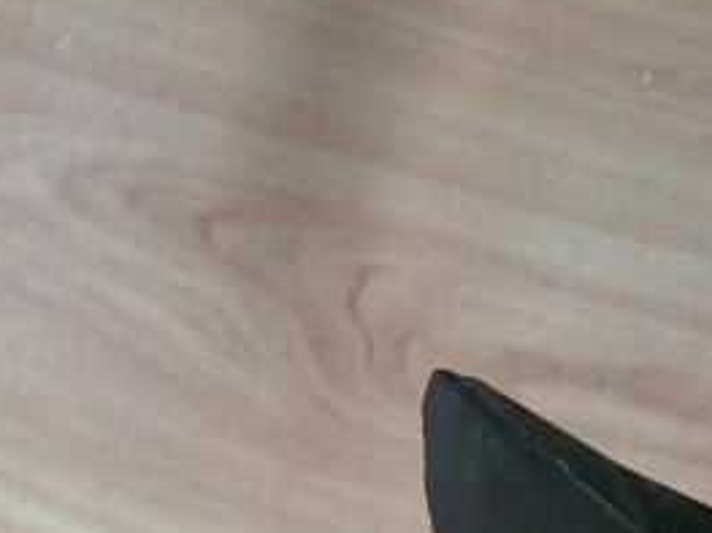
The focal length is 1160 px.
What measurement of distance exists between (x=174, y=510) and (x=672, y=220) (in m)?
0.143

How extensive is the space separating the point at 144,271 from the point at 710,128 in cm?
13.7

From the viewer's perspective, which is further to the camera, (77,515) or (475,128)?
(77,515)

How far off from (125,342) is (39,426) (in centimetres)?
3.4

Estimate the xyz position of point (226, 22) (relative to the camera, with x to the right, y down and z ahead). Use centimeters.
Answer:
(-3.2, -5.9, 27.9)

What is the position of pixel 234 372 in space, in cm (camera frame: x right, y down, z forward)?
(-3.2, 2.7, 29.8)

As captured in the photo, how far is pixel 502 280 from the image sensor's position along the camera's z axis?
0.964 feet

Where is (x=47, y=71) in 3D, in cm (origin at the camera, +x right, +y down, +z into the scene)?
(-7.7, -4.9, 28.0)

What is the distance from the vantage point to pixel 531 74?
28.3 cm

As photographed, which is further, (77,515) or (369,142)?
(77,515)

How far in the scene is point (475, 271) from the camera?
29.3 centimetres

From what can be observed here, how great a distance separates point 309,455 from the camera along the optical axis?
0.303 meters

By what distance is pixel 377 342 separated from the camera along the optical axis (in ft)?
0.974

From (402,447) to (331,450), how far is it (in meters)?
0.018

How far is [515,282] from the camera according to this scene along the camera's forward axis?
294 millimetres

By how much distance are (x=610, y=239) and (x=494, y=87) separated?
0.150 ft

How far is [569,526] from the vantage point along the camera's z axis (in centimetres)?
10.6

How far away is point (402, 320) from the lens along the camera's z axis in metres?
0.296

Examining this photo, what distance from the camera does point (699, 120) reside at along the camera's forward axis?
0.286 metres

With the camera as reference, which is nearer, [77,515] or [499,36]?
[499,36]

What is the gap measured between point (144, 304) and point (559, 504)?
199 millimetres
